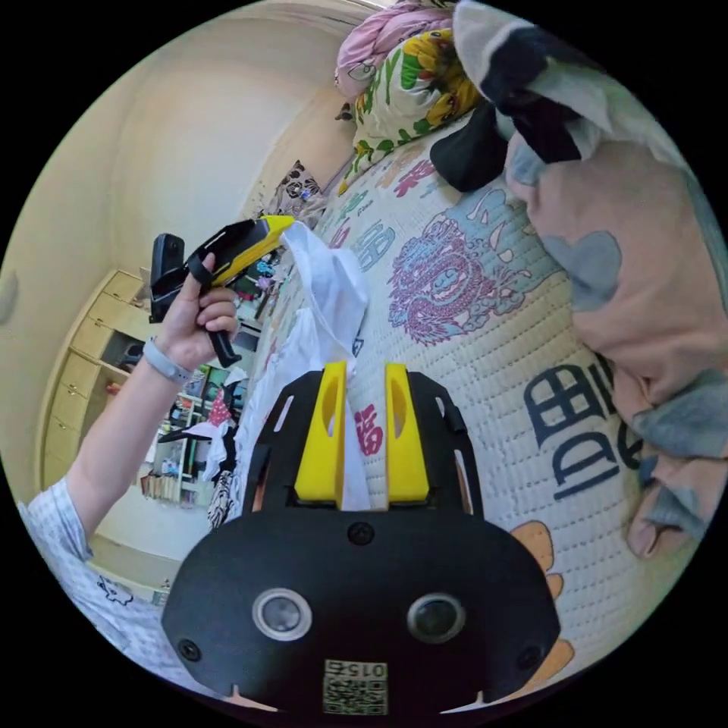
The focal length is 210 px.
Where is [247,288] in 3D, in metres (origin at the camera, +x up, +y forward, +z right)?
(0.747, 1.761, -1.079)

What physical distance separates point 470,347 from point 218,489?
0.839 meters

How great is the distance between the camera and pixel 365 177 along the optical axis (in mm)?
586

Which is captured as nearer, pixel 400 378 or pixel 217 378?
pixel 400 378

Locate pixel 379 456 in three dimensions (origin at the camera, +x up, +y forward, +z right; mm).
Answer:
(-68, 153, 14)

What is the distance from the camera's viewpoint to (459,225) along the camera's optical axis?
16.0cm

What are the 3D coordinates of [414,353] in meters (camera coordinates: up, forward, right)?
(0.010, 0.159, 0.040)

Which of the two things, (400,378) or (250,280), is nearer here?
(400,378)

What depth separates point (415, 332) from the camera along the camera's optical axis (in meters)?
0.165

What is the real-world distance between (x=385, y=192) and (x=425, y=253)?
0.971 ft

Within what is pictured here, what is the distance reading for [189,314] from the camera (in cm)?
19.6

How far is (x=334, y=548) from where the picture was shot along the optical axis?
4.0cm

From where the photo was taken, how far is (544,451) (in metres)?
0.073

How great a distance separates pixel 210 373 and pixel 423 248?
2.684 metres

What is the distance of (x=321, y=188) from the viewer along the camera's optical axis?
1.202 meters

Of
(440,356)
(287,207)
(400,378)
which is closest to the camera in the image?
(400,378)

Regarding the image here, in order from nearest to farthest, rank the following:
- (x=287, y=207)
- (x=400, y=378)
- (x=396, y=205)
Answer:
1. (x=400, y=378)
2. (x=396, y=205)
3. (x=287, y=207)

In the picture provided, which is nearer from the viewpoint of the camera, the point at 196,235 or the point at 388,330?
the point at 388,330

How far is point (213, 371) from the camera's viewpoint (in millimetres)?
2157

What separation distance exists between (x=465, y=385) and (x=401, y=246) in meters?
0.188

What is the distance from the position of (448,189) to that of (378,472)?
0.307 meters

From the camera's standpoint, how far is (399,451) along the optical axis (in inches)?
2.75
